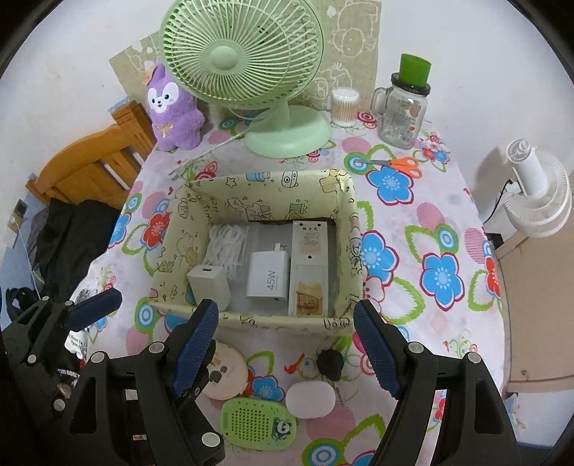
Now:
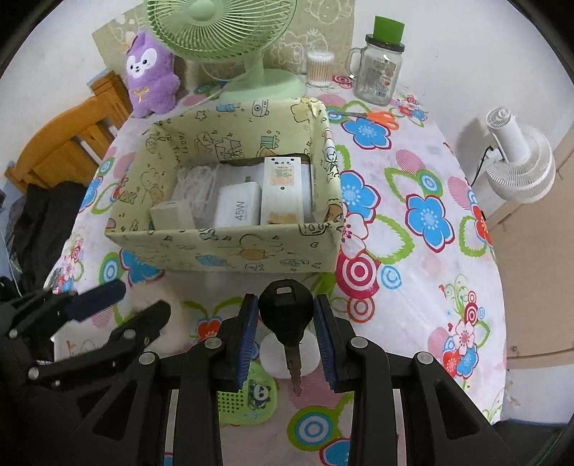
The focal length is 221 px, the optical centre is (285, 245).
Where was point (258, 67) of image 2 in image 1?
[283, 109]
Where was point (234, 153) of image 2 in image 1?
[264, 215]
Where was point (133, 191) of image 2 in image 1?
[171, 260]
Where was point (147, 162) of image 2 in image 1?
[181, 228]
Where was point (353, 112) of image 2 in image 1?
[377, 159]
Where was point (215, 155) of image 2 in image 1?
[245, 217]
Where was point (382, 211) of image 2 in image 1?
[399, 274]
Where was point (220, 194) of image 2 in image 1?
[252, 260]
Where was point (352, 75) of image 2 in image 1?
[376, 115]
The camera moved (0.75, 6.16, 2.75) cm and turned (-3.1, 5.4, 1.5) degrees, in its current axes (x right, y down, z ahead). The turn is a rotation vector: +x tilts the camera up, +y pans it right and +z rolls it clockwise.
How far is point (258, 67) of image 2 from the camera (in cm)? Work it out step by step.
Match in image 1: (283, 109)
Lens distortion: too large to triangulate
Depth by eye ≈ 30.9 cm
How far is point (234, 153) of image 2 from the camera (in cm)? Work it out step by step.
Match in image 1: (264, 215)
Lens distortion: too large to triangulate
Depth by eye ≈ 25.4 cm
